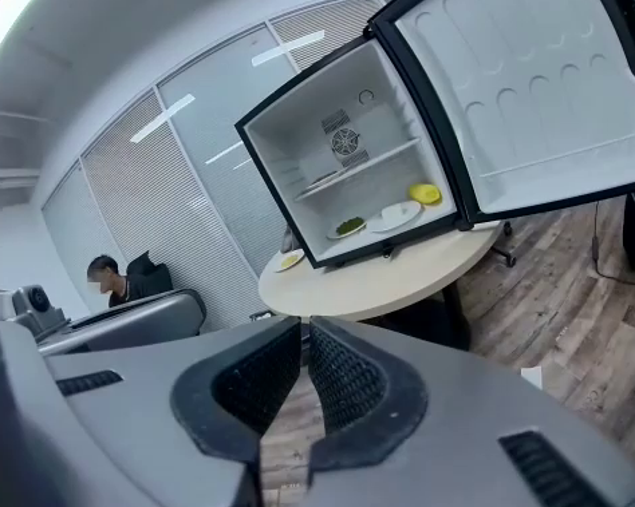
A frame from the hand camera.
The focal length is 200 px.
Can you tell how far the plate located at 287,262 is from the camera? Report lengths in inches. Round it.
32 inches
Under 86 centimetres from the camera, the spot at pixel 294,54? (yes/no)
No
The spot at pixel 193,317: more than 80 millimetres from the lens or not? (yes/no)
Yes
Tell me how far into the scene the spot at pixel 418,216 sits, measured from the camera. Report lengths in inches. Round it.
18 inches
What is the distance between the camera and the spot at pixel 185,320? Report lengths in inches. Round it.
4 inches
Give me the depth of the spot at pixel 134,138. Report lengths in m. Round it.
1.21 metres
